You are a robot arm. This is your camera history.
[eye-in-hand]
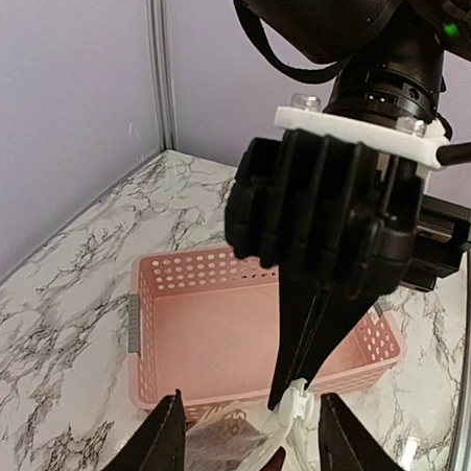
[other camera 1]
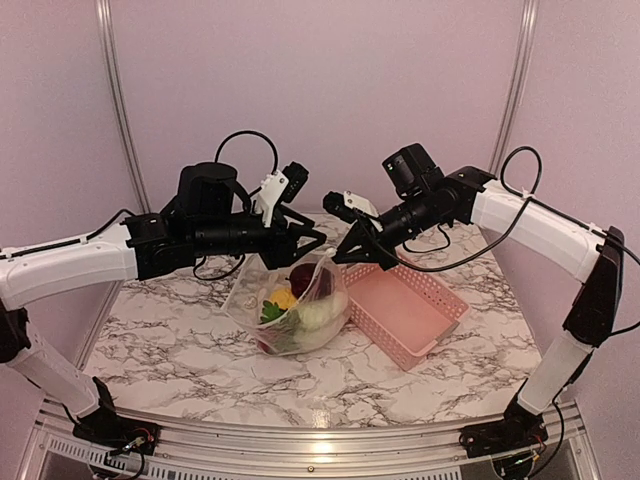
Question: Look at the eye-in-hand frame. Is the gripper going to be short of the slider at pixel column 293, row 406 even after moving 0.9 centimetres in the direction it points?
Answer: Yes.

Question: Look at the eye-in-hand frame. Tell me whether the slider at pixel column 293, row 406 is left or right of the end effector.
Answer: Right.

